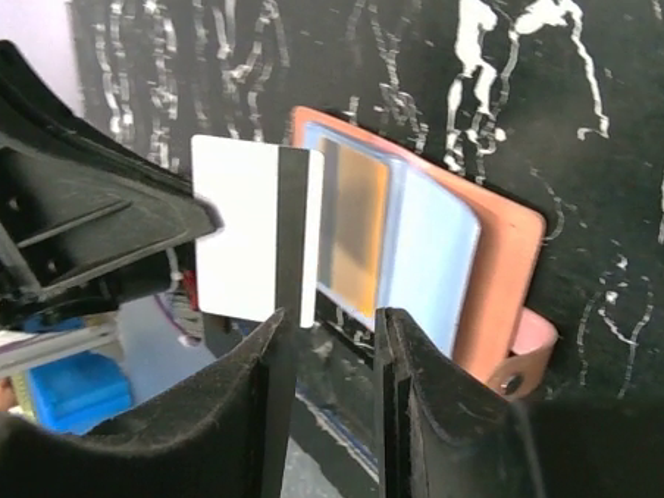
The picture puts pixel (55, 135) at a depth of 246 mm.
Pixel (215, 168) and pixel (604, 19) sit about 150 mm from each other.
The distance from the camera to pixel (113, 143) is 255 mm.
